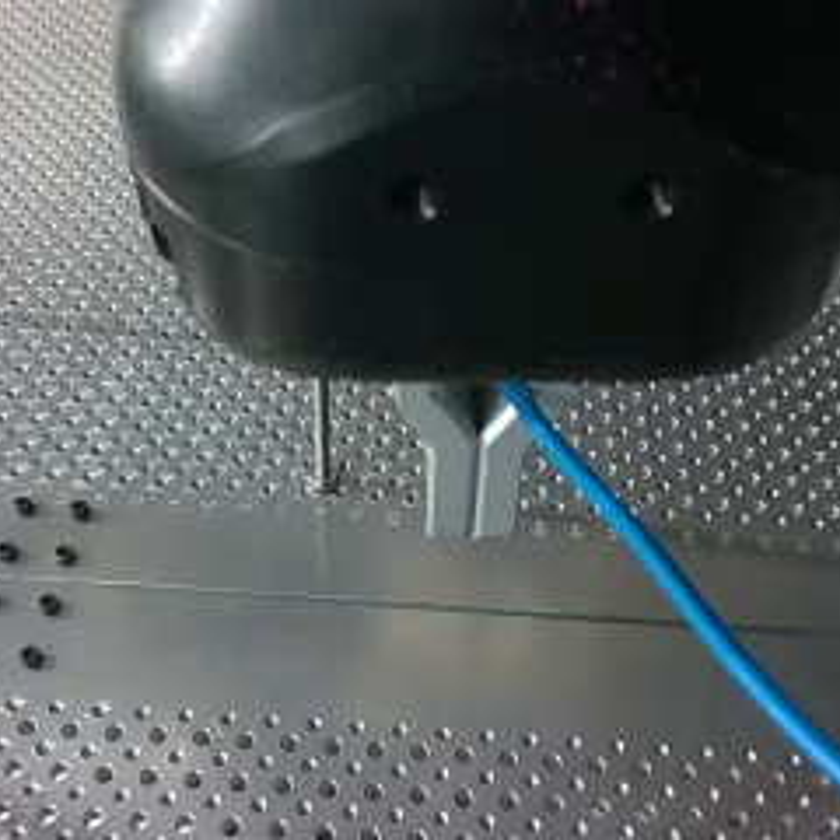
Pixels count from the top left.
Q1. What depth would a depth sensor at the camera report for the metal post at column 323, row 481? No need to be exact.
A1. 59 cm

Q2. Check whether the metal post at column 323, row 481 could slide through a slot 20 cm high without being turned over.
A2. Yep

